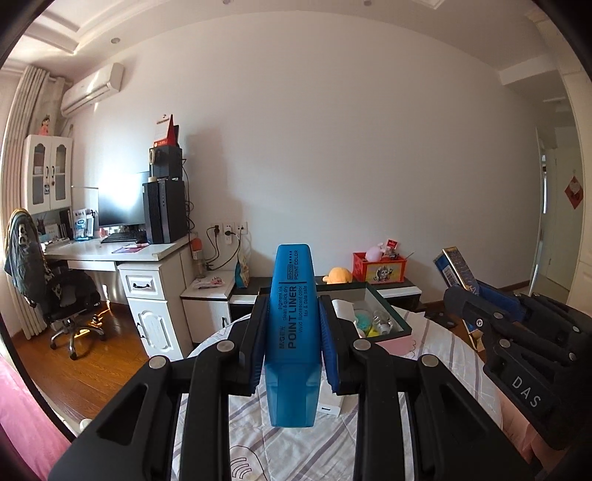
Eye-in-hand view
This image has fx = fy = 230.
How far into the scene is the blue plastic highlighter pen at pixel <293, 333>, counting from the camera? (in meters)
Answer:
It's 0.099 m away.
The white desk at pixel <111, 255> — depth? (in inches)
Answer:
Close to 38.5 in.
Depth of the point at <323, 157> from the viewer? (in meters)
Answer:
The depth is 1.427 m.
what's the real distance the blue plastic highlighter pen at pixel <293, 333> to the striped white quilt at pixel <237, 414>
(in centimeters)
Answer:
roughly 25.3 cm
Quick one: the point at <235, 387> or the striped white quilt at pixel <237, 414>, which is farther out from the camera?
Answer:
The striped white quilt at pixel <237, 414>.
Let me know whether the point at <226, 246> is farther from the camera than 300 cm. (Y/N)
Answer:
N
